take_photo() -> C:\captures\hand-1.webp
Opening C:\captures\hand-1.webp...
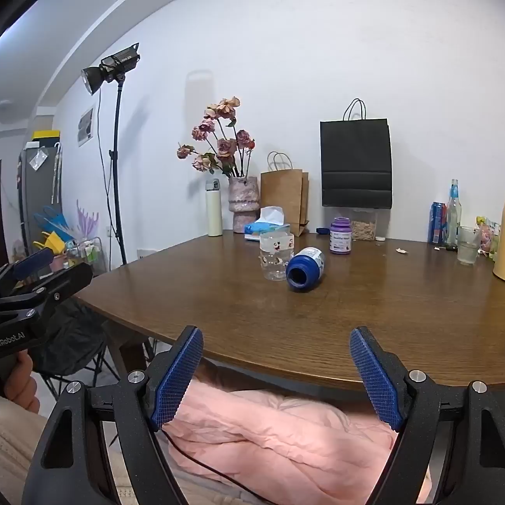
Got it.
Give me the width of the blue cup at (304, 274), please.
Roughly 6 centimetres.
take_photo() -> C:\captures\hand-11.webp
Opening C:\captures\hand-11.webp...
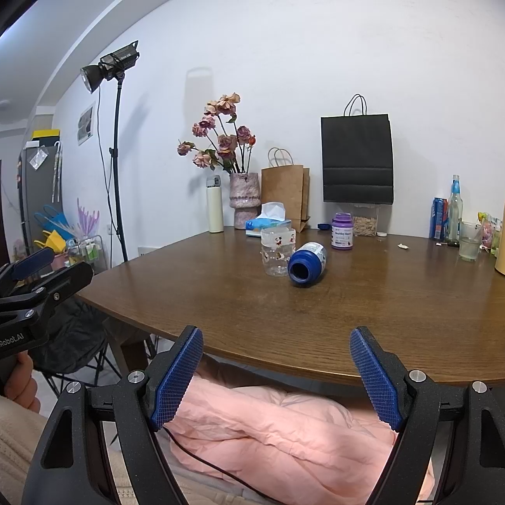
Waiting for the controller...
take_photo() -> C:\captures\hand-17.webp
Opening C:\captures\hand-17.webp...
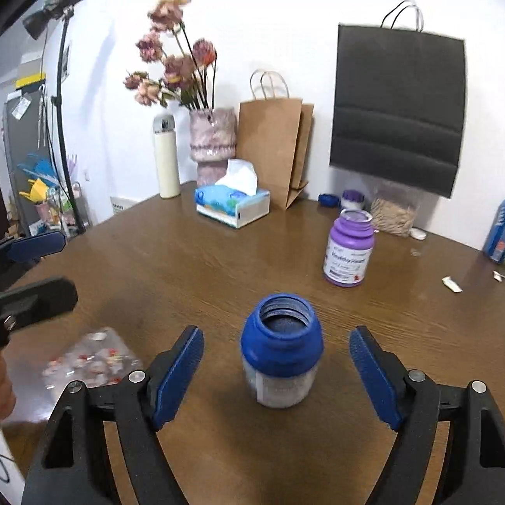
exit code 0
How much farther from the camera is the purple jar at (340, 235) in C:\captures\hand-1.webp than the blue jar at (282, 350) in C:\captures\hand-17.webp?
50 centimetres.
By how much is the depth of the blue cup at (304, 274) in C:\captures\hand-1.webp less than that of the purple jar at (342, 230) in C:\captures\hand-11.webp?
20 centimetres.
